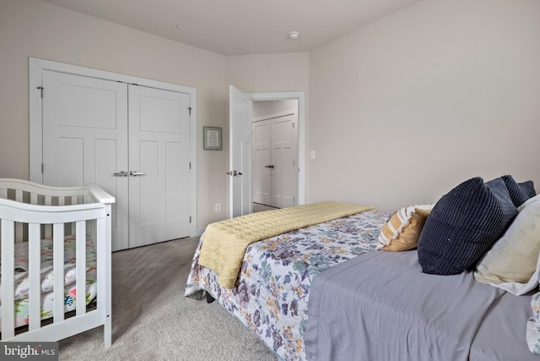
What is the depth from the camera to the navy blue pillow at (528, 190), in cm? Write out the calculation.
Edges: (524, 181), (535, 195)
Physical size across the view ~ 10.7 cm
Size in pixels = sqrt((535 - 524)**2 + (195 - 181)**2) = 18 px
Focal length ~ 260 px
Distance from the camera = focal length * physical size / size in pixels = 260 * 10.7 / 18 = 154.6 cm
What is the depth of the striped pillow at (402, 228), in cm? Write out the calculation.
Edges: (377, 248), (434, 205)
Physical size across the view ~ 35.6 cm
Size in pixels = sqrt((434 - 377)**2 + (248 - 205)**2) = 71 px
Distance from the camera = focal length * physical size / size in pixels = 260 * 35.6 / 71 = 130.4 cm
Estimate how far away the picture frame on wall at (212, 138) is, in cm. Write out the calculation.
Edges: (212, 126), (212, 150)
Physical size across the view ~ 33.8 cm
Size in pixels = 150 - 126 = 24 px
Distance from the camera = focal length * physical size / size in pixels = 260 * 33.8 / 24 = 366.2 cm
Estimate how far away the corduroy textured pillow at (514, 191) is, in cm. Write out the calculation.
Edges: (503, 175), (520, 206)
Physical size across the view ~ 18.1 cm
Size in pixels = sqrt((520 - 503)**2 + (206 - 175)**2) = 35 px
Distance from the camera = focal length * physical size / size in pixels = 260 * 18.1 / 35 = 134.5 cm
